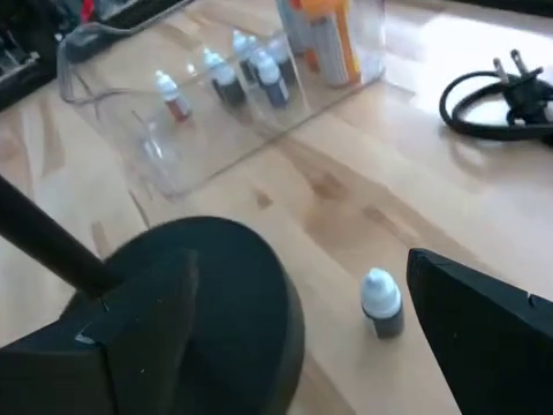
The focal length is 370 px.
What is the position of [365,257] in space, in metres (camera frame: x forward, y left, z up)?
(0.219, -0.052, -0.029)

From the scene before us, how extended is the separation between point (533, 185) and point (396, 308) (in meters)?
0.12

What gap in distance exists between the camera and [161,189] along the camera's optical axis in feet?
1.06

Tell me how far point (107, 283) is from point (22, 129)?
1.564 feet

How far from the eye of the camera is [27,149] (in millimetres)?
472

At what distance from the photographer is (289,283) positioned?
0.20 metres

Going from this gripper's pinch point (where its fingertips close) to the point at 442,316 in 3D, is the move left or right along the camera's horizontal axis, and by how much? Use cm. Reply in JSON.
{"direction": "right", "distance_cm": 3.1}

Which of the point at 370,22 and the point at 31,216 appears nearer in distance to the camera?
the point at 31,216

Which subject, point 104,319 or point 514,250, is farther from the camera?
point 514,250

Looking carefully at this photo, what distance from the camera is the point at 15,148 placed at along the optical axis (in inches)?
19.17

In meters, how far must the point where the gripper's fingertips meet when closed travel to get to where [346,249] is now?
0.12

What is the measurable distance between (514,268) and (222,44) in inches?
16.61

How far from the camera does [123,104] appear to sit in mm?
249

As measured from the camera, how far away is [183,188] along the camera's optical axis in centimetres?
31.5

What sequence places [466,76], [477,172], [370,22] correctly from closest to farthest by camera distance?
[477,172] → [466,76] → [370,22]

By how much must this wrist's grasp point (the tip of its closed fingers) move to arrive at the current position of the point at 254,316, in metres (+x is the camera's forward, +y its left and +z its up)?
(0.077, 0.022, -0.036)

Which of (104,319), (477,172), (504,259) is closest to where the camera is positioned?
(104,319)

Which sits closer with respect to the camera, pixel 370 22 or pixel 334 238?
pixel 334 238

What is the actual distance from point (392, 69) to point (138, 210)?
0.25 meters

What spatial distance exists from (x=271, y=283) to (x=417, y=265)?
0.10 m

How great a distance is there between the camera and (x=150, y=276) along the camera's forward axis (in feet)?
0.28

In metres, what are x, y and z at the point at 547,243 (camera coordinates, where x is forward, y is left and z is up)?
(0.189, -0.138, -0.018)

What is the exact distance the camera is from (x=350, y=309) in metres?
0.20

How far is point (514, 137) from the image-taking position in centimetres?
22.8

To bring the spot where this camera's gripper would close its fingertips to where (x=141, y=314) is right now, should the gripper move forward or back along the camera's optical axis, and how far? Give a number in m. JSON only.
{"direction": "back", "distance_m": 0.041}

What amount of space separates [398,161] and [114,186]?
25.5cm

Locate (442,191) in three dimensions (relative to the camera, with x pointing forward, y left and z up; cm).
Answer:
(23.0, -10.2, 1.0)
